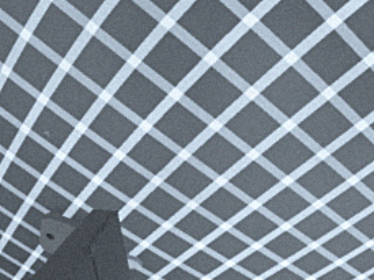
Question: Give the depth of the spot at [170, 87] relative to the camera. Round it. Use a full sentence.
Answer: The camera is separated from the spot at [170, 87] by 0.13 m.

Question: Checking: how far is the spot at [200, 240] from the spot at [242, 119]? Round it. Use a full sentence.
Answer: The spot at [200, 240] and the spot at [242, 119] sit about 0.06 m from each other.

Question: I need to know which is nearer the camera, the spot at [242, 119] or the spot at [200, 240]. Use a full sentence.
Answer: Of the spot at [242, 119] and the spot at [200, 240], the camera is closer to the spot at [242, 119].

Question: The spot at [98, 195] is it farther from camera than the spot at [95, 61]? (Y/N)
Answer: Y

